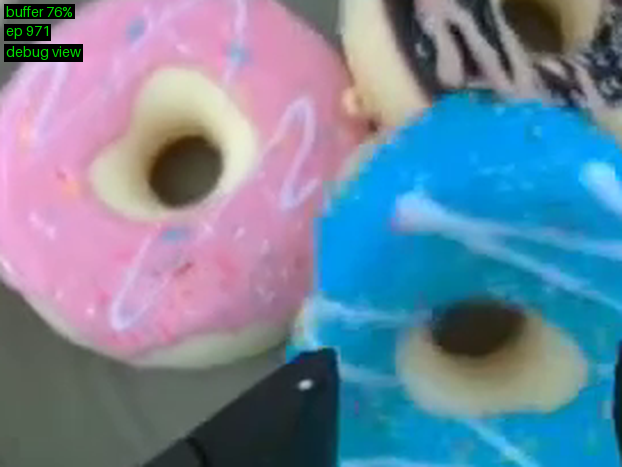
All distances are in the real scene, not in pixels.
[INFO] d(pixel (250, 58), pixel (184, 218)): 3.5 cm.
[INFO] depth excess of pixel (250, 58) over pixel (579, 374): 3.5 cm.
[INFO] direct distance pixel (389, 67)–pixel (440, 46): 1.0 cm.
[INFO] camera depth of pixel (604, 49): 14.0 cm.
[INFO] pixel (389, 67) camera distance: 13.9 cm.
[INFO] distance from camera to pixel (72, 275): 15.3 cm.
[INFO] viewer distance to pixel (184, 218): 15.0 cm.
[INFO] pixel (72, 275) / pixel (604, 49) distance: 11.4 cm.
